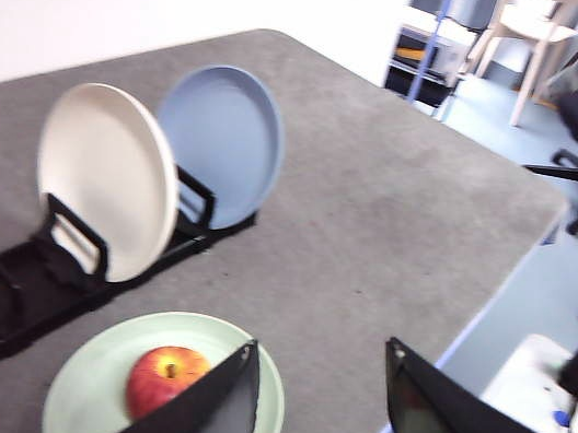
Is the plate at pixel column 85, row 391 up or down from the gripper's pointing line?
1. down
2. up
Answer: 1
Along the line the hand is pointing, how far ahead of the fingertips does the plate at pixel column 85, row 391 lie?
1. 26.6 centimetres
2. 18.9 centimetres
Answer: 1
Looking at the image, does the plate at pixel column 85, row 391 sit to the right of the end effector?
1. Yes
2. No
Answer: 2
